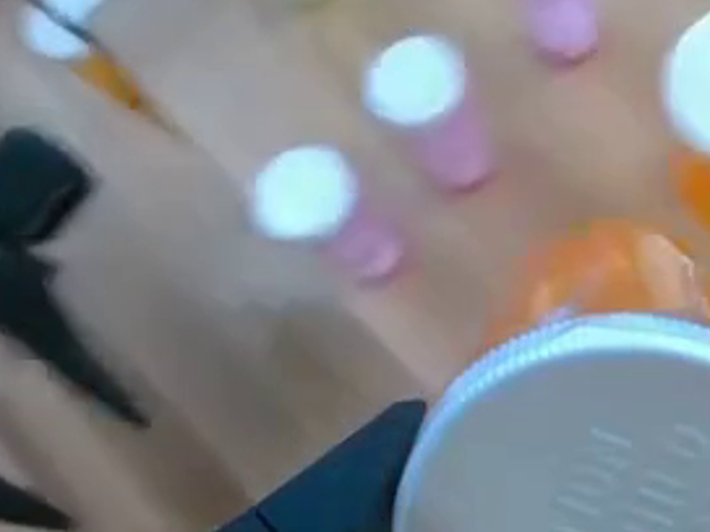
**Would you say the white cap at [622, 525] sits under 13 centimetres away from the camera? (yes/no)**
Yes

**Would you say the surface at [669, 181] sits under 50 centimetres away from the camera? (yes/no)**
Yes

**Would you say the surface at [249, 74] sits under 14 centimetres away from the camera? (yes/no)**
No

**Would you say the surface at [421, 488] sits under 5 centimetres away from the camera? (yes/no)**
No

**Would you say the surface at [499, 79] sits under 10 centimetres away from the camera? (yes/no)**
No

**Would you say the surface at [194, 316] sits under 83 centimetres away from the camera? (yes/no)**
Yes

